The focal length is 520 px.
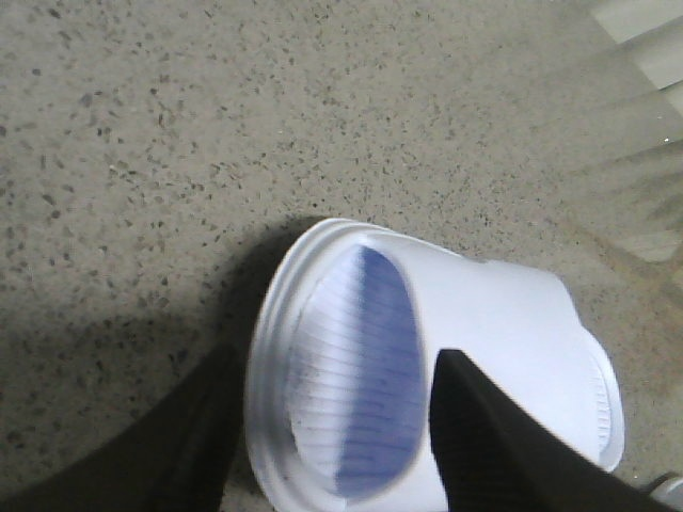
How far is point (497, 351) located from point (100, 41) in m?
0.15

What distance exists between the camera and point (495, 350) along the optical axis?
0.17m

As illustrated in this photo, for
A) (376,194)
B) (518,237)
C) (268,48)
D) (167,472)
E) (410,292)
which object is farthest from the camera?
(518,237)

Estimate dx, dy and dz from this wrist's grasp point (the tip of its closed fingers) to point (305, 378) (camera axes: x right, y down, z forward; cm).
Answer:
(-1.0, 0.7, 3.2)

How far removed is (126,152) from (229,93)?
1.81 inches

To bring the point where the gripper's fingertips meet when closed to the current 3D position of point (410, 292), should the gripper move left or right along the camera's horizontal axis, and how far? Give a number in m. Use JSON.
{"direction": "right", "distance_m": 0.022}

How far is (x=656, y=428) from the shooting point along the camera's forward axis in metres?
0.41

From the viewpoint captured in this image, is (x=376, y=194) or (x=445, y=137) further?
(x=445, y=137)

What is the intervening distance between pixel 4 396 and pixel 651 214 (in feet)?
1.78

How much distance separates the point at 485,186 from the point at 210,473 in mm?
240

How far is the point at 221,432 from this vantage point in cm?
9.3

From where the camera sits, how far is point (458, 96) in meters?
0.29

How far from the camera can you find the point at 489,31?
34.1 centimetres

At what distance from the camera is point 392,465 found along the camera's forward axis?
147 mm

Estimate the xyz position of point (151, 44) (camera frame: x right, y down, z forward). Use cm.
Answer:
(-6.0, -5.9, 16.5)

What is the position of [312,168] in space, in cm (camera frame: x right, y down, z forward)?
(-1.2, -2.6, 20.3)

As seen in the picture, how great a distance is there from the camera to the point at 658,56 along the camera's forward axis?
58.7 cm

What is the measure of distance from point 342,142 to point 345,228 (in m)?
0.05

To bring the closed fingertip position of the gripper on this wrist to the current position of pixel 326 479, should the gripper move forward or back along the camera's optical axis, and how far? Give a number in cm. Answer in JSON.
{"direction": "forward", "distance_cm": 2.6}

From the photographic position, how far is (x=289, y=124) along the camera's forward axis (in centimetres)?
20.0

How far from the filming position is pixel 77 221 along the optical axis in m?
0.14

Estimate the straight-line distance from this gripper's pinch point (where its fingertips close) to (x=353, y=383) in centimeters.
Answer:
4.3

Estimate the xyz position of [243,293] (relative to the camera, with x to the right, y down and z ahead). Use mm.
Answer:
(-32, 19, 170)

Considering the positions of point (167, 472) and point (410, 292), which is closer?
point (167, 472)

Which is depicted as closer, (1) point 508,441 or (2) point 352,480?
(1) point 508,441

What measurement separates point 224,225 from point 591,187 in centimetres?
33.8

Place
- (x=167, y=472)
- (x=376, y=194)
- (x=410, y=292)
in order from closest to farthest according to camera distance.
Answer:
(x=167, y=472) → (x=410, y=292) → (x=376, y=194)
